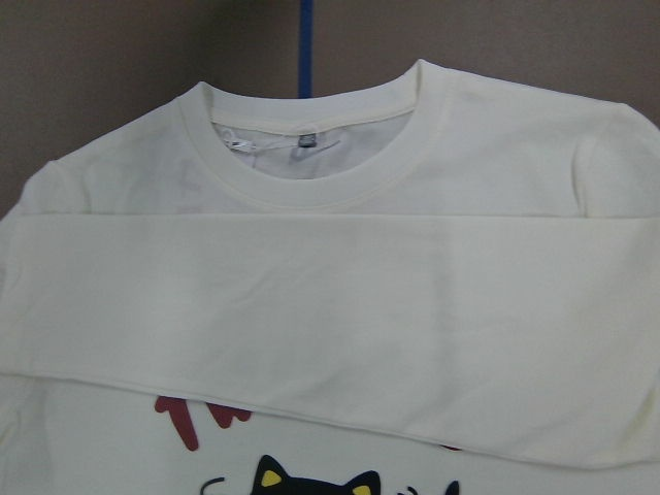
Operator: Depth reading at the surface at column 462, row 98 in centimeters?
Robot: 34.0cm
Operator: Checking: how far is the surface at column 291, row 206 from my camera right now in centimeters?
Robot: 34.3cm
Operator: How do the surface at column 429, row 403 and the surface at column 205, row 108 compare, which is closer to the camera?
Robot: the surface at column 429, row 403
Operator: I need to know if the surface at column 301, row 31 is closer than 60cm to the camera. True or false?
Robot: true
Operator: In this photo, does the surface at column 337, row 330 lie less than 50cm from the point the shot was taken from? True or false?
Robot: true
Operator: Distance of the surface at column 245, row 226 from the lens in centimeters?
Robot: 34.4cm
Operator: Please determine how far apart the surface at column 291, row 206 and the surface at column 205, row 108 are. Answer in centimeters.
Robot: 10.2cm
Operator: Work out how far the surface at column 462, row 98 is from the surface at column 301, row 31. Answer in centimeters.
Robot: 13.3cm
